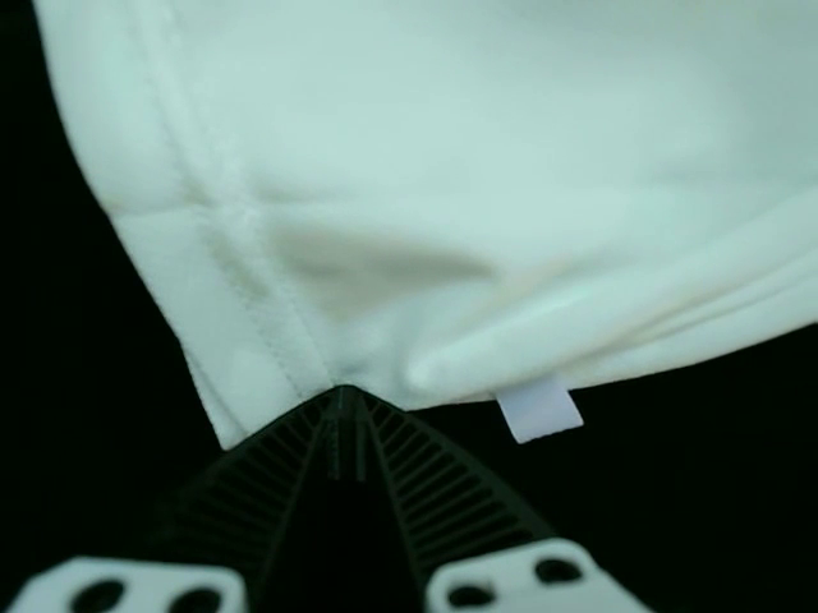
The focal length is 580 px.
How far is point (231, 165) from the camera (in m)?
0.134
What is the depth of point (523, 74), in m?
0.140
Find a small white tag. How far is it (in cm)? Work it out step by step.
Pixel: (538, 409)
Endpoints: (506, 418), (571, 399)
Apparent size = sqrt((571 - 506)^2 + (418 - 399)^2) = 68 px
Physical size ≈ 1.7 cm
Depth = focal length * physical size / apparent size = 580 * 1.7 / 68 = 14.5 cm
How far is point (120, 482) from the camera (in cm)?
14.3
